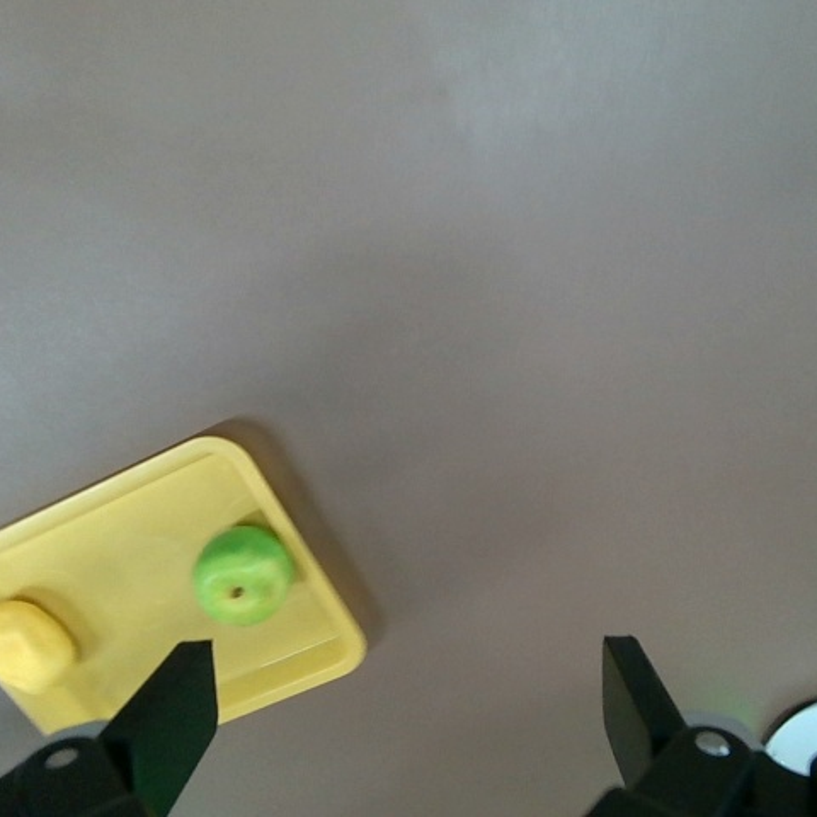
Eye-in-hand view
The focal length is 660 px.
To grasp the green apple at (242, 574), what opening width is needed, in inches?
Looks like 3.1 in.

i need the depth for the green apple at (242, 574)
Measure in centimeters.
53.4 cm from the camera.

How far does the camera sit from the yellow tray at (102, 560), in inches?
That's 23.8 in.

